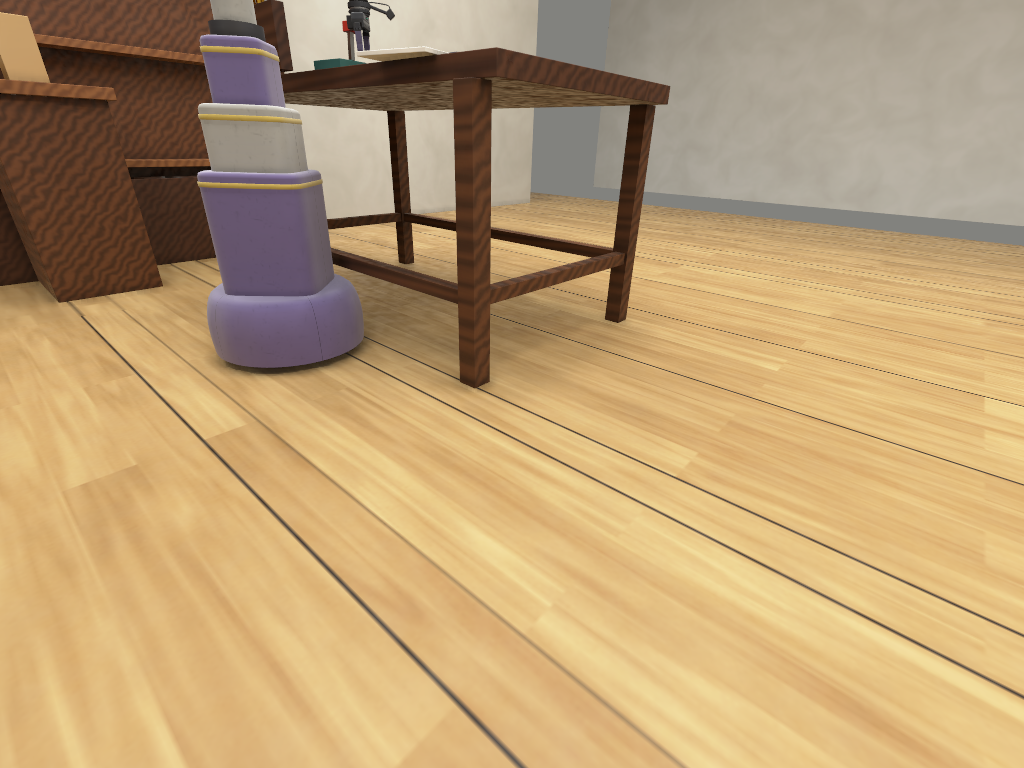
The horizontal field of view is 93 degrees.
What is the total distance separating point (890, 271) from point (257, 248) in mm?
3213

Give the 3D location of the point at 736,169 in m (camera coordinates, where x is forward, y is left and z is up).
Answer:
(6.213, -2.892, 2.763)

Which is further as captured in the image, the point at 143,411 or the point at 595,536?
the point at 143,411

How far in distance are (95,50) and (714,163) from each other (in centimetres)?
636.9

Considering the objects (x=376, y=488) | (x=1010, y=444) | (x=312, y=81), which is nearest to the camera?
(x=376, y=488)

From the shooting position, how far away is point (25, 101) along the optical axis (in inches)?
64.42

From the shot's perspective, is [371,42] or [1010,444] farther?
[371,42]

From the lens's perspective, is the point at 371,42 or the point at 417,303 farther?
the point at 371,42

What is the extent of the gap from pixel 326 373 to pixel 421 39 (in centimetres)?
364.9

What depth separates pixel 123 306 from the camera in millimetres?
1846

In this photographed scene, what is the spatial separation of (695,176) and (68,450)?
23.525 feet

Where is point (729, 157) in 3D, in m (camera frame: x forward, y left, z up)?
(6.222, -2.806, 2.922)

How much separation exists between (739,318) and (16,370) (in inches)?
93.01

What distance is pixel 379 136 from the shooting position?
3815mm

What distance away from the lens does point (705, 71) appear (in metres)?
6.091

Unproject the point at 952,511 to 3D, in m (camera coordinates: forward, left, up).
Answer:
(0.915, -0.836, -0.242)

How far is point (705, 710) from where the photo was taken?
1.900 ft

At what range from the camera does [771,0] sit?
5440 mm

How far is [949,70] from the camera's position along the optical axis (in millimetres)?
4715

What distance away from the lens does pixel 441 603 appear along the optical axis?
70.3cm

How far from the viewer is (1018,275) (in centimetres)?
275.5

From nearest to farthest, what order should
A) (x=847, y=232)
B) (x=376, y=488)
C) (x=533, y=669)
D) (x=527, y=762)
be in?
(x=527, y=762) < (x=533, y=669) < (x=376, y=488) < (x=847, y=232)

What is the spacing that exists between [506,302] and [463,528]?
1328 mm
